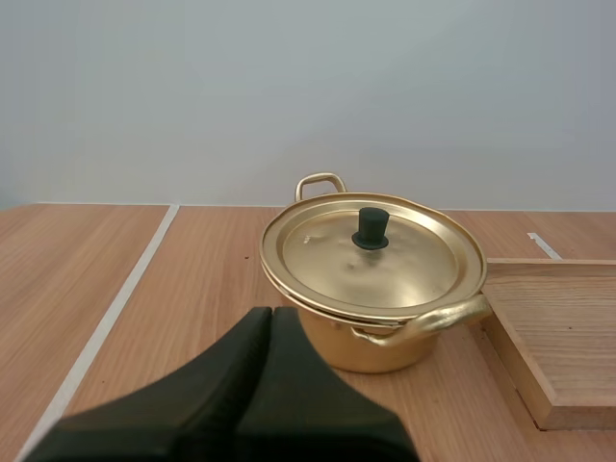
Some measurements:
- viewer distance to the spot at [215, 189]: 18.8 inches
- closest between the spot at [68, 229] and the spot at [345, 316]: the spot at [345, 316]
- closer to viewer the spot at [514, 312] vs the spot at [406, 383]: the spot at [406, 383]
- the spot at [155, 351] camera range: 11.1 inches
